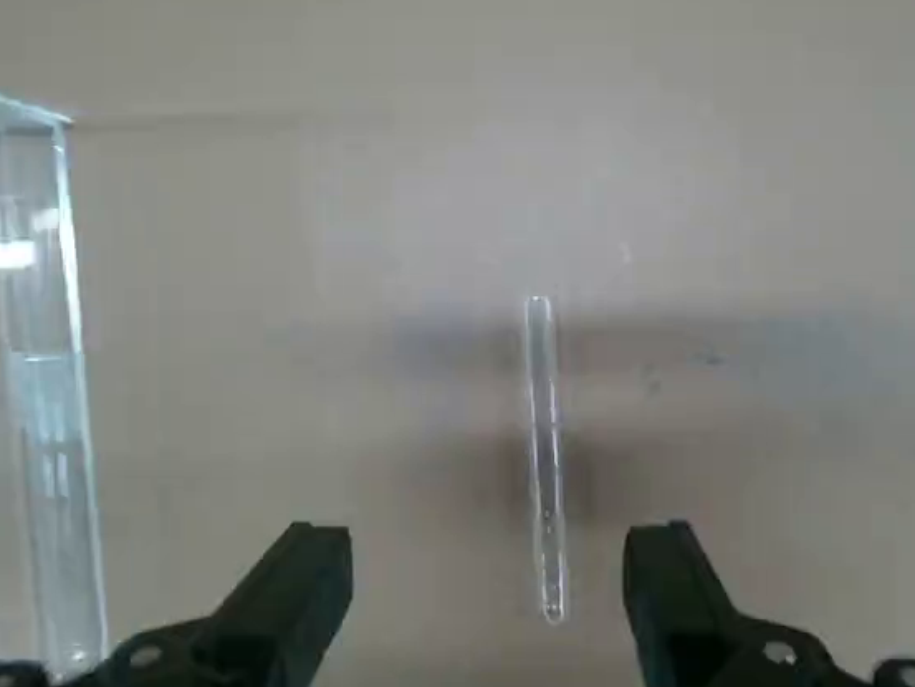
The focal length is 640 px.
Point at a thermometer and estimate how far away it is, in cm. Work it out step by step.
Position in the image: (545, 457)
Edges: (538, 296), (553, 622)
Span in the image = √((553 − 538)² + (622 − 296)²) = 326 px
Actual span ≈ 18.3 cm
Distance = focal length × actual span ÷ span in the image = 640 × 18.3 ÷ 326 = 35.9 cm
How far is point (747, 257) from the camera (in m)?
0.34
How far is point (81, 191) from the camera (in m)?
0.34
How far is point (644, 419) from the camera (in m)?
0.35
